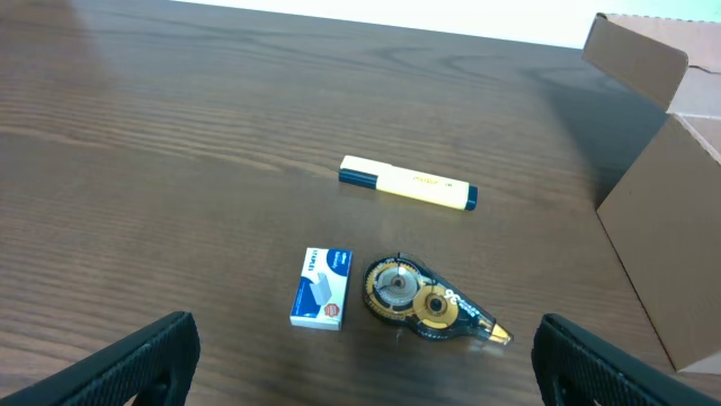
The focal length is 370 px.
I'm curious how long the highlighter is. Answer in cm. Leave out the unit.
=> 12
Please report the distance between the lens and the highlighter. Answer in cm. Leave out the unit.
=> 31
